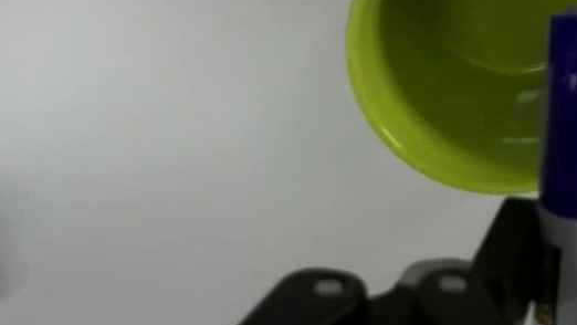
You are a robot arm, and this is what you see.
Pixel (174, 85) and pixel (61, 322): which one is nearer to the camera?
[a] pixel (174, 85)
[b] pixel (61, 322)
a
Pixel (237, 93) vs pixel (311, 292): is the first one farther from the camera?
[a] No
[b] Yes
b
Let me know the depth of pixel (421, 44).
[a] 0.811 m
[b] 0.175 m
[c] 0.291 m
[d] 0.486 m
c
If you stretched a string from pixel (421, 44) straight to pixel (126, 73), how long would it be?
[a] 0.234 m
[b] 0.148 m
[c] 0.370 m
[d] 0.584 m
b
